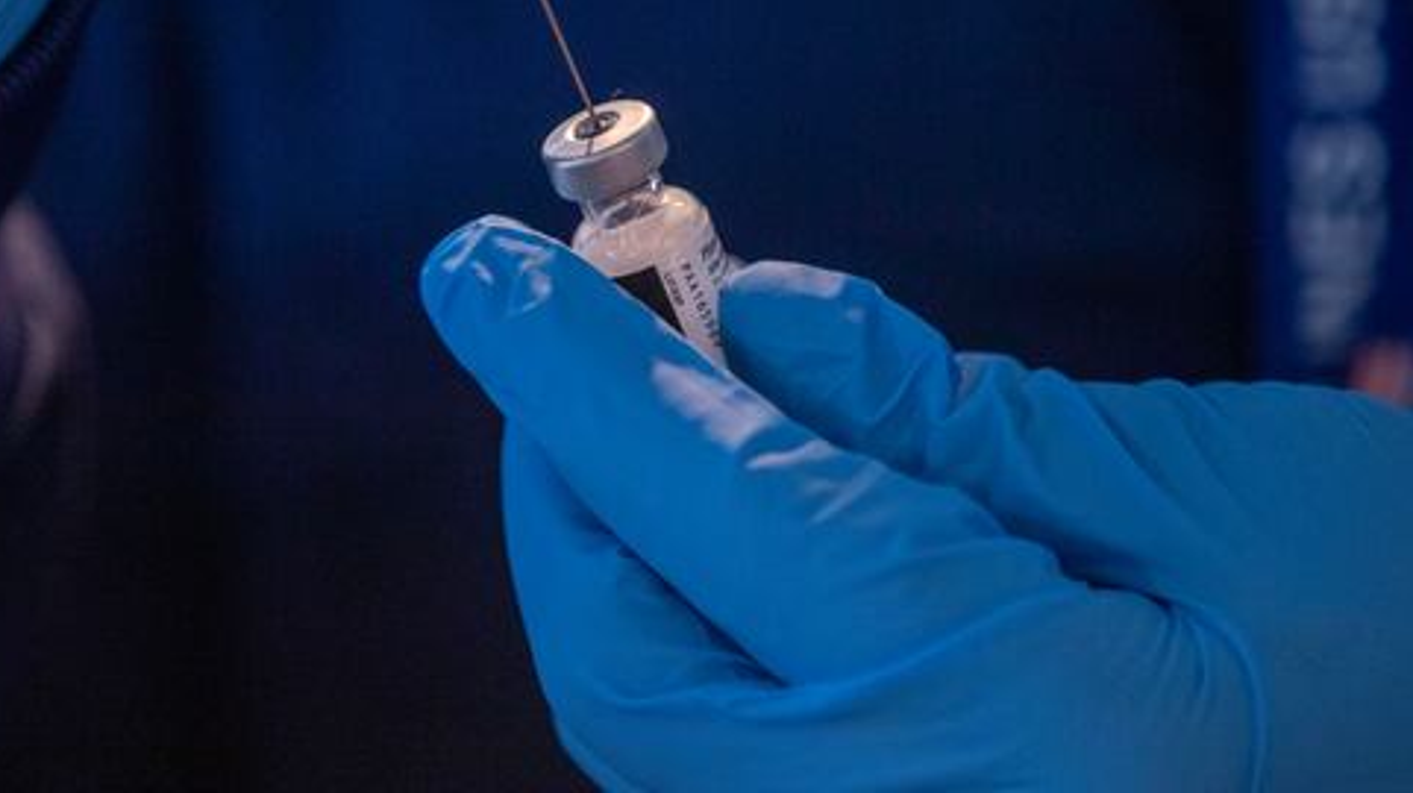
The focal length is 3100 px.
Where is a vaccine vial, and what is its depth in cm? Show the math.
Pixel: (638, 215)
Edge pixels: (580, 113), (721, 362)
Size in the image = √((721 - 580)² + (362 - 113)²) = 286 px
Real size ≈ 3.2 cm
Depth = focal length · real size / size in the image = 3100 · 3.2 / 286 = 34.7 cm
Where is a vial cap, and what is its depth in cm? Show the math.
Pixel: (606, 151)
Edge pixels: (550, 174), (659, 127)
Size in the image = √((659 - 550)² + (174 - 127)²) = 119 px
Real size ≈ 1.3 cm
Depth = focal length · real size / size in the image = 3100 · 1.3 / 119 = 33.9 cm
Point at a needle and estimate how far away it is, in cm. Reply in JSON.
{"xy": [553, 22], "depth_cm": 34.6}
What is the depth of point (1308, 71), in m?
0.392
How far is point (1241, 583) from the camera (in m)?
0.331
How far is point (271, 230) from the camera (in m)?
0.418
